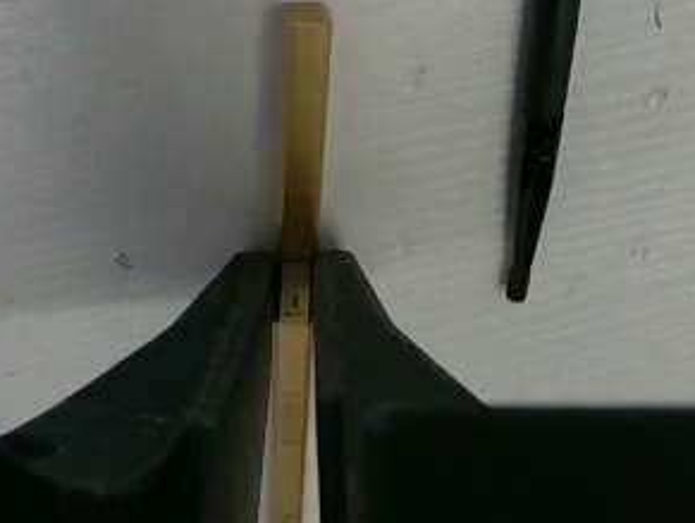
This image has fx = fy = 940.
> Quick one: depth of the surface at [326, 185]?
approx. 14.0 cm
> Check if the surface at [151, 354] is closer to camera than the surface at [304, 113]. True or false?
true
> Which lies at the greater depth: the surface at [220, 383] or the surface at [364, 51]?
the surface at [364, 51]
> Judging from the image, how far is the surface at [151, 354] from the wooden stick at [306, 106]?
approx. 4.7 cm
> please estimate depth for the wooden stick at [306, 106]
approx. 13.1 cm
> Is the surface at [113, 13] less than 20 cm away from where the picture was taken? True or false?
true
